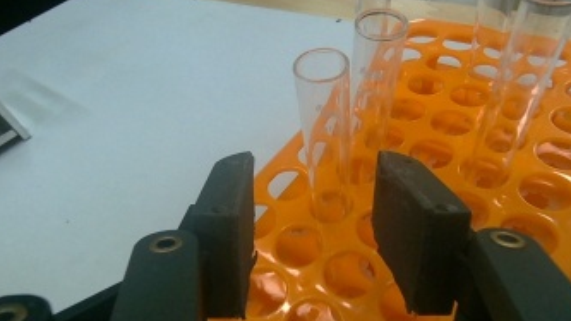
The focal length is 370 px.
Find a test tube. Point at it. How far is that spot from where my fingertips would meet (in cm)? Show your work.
Where the fingertips would meet: at (316, 215), depth: about 11.2 cm
Test tube: at (551, 0), depth: about 10.4 cm
Forward = object depth - fingertip depth = 10.4 - 11.2 = -0.8 cm
Right of the fingertips: about 6.6 cm
Down from the fingertips: about -6.1 cm
Total distance = sqrt(forward^2 + right^2 + down^2) = sqrt((-0.8)^2 + 6.6^2 + (-6.1)^2) = 9.0 cm
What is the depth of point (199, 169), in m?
0.249
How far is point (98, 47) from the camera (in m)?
0.398
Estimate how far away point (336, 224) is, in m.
0.145
